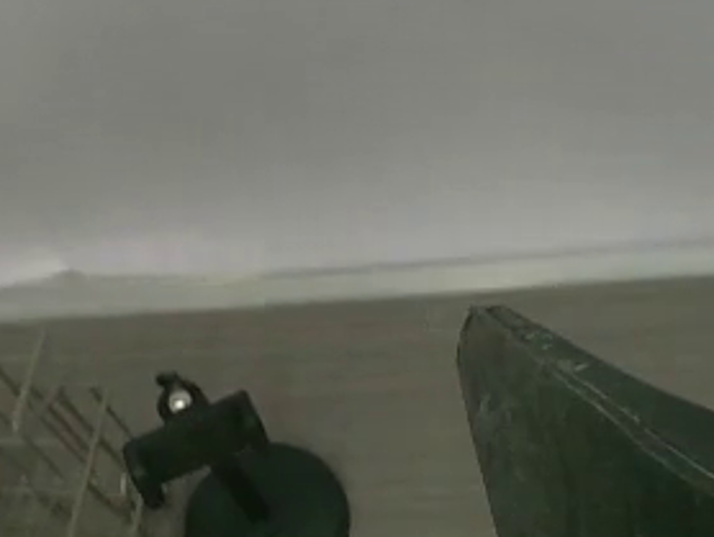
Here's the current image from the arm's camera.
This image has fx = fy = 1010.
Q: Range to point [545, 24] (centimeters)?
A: 61.3 centimeters
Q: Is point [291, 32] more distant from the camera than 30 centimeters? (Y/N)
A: Y
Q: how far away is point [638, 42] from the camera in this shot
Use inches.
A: 24.5 inches
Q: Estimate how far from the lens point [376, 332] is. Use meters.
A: 0.762 meters
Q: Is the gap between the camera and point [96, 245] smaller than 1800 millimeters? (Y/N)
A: Y
